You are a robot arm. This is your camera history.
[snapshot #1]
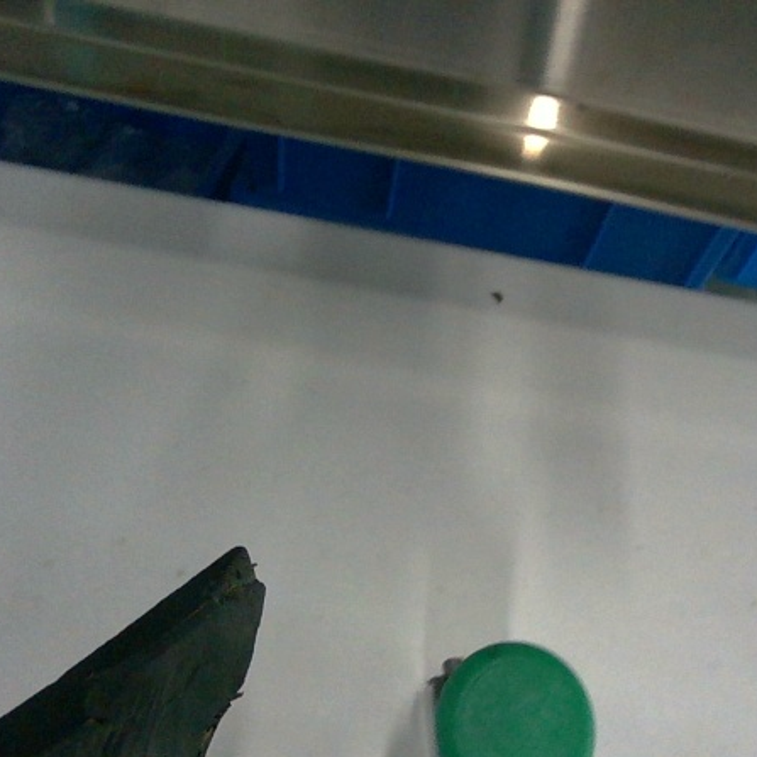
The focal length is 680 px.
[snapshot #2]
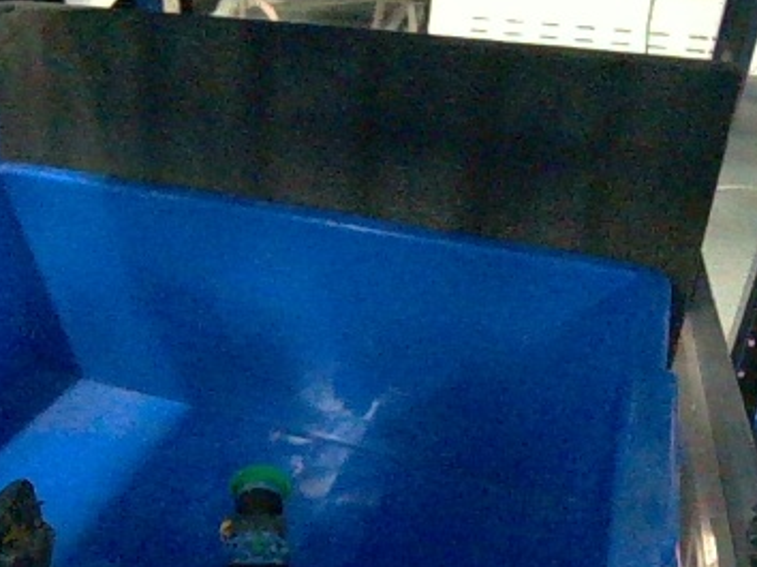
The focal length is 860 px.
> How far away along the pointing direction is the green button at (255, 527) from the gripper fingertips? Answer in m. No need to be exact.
0.29 meters.
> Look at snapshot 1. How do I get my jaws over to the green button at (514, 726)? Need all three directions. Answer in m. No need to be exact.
Left by 0.00 meters, down by 0.07 meters, forward by 0.02 meters.
